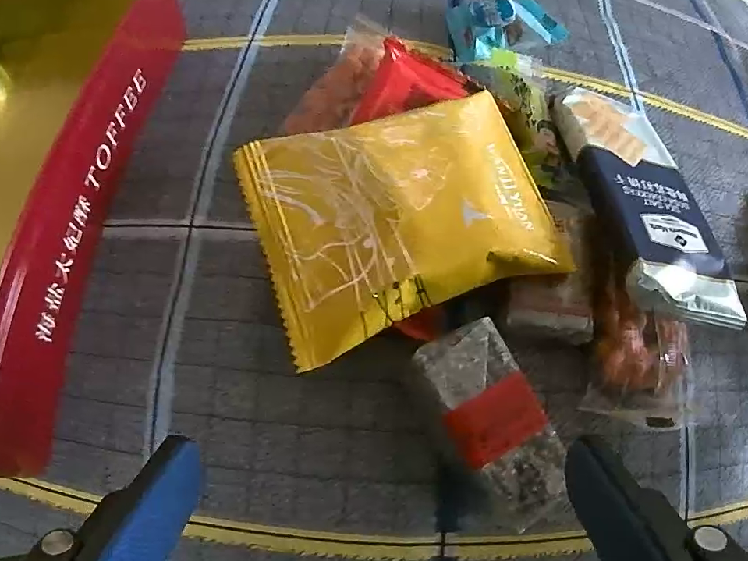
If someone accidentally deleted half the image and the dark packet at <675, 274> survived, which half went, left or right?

Left

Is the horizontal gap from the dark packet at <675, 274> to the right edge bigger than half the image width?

No

